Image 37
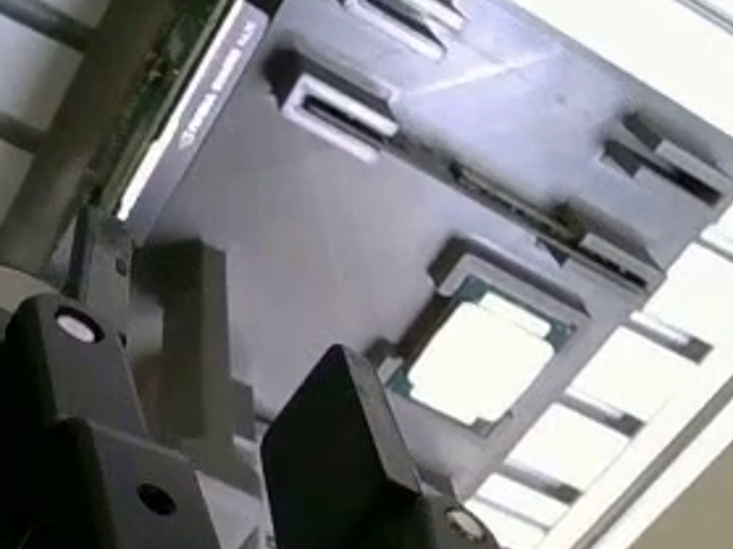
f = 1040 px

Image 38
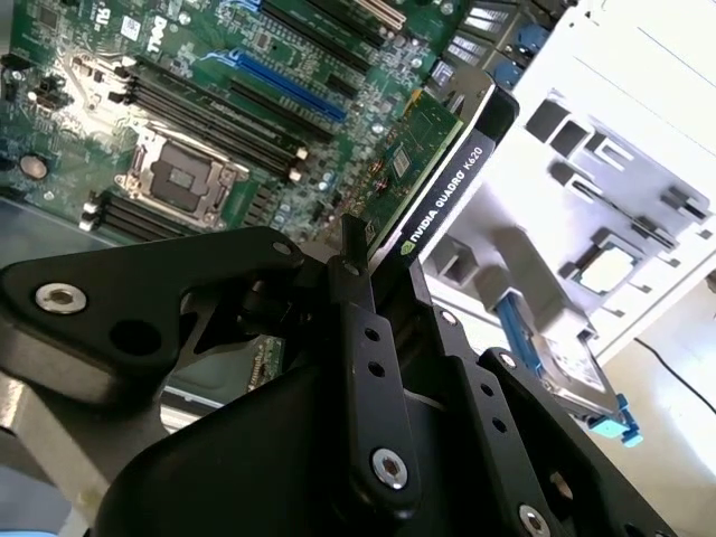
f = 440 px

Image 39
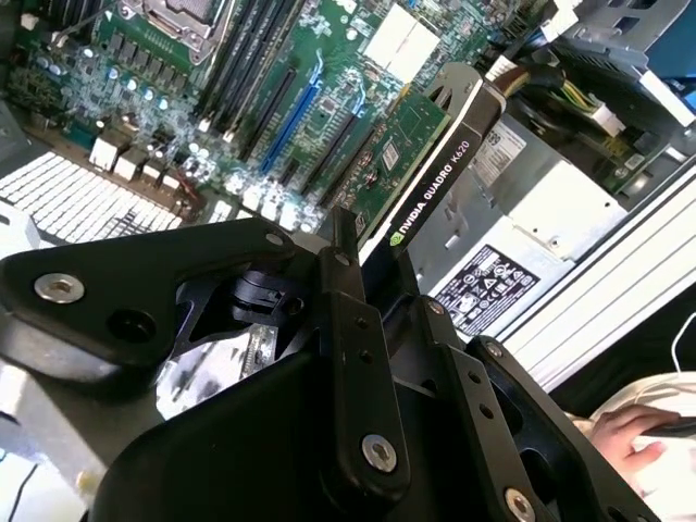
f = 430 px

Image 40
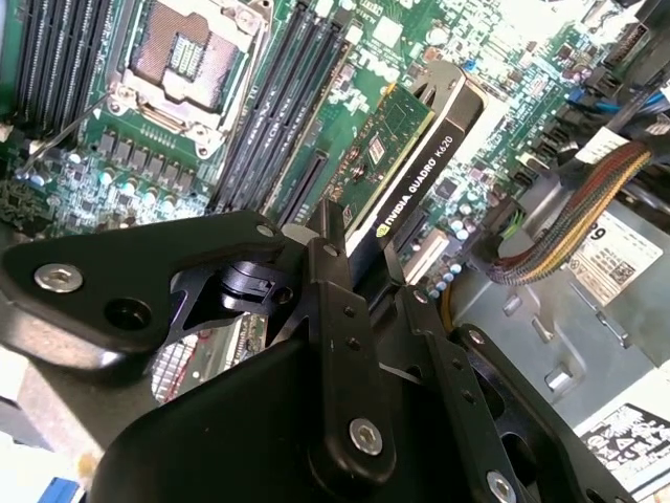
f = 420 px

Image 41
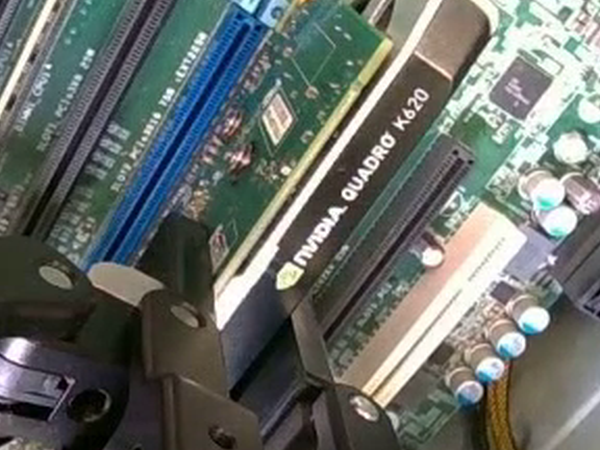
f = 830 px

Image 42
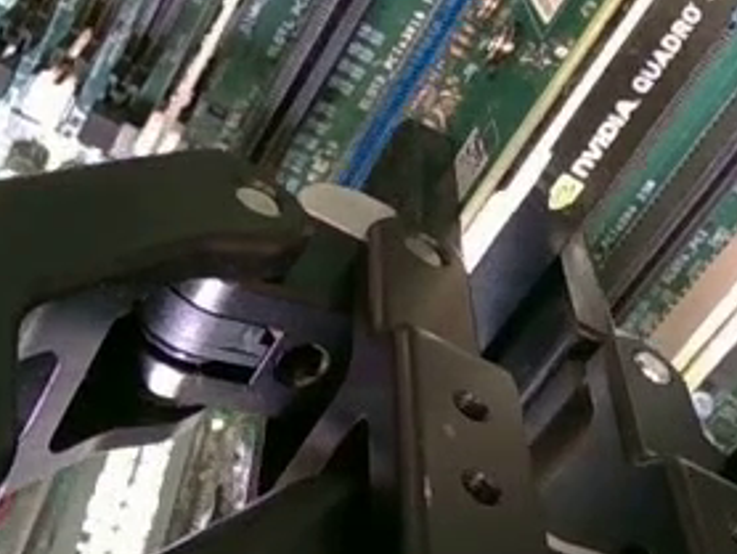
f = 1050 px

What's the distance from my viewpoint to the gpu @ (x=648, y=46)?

approximately 12 cm

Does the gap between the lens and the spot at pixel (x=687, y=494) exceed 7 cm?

yes

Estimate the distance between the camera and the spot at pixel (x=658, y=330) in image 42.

approximately 23 cm

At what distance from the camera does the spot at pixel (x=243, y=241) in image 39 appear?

approximately 10 cm

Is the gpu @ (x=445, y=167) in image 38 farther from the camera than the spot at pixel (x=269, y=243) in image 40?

yes

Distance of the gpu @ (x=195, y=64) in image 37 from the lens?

approximately 26 cm

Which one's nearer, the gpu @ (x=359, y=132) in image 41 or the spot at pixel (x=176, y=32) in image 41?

the gpu @ (x=359, y=132) in image 41

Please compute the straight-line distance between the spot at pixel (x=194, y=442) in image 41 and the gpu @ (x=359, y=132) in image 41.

approximately 7 cm

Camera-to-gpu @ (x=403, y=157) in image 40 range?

approximately 13 cm

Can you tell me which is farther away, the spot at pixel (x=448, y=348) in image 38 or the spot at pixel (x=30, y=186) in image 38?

the spot at pixel (x=30, y=186) in image 38

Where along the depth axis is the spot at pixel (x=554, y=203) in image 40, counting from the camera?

approximately 26 cm

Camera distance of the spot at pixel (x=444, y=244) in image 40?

approximately 29 cm

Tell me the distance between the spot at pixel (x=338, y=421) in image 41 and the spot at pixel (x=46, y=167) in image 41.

approximately 11 cm

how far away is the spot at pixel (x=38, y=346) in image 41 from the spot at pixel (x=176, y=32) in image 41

approximately 11 cm

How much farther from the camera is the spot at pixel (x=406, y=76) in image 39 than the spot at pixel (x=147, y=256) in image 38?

26 cm

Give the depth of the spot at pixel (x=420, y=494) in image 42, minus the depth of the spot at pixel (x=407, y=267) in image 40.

-23 cm

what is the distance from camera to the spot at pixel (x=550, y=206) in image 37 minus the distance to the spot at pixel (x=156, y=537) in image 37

approximately 30 cm

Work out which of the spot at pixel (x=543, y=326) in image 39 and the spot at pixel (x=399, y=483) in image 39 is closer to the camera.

the spot at pixel (x=399, y=483) in image 39

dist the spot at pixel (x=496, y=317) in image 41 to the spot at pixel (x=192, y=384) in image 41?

approximately 15 cm

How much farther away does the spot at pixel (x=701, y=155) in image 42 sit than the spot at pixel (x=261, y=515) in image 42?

approximately 13 cm

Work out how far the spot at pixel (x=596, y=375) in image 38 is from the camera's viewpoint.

approximately 41 cm

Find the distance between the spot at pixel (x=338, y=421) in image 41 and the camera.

approximately 12 cm

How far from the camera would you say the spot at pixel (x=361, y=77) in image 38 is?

approximately 35 cm

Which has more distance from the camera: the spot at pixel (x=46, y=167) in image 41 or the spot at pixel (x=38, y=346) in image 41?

the spot at pixel (x=46, y=167) in image 41

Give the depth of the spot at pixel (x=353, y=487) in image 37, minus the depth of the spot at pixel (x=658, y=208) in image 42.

-8 cm

